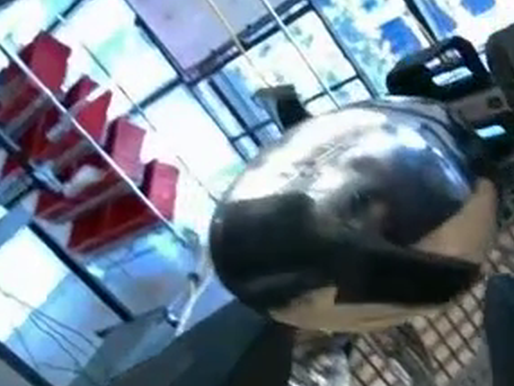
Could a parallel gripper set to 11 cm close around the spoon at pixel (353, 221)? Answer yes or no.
Yes
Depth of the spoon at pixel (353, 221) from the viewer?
Approximately 8.8 cm
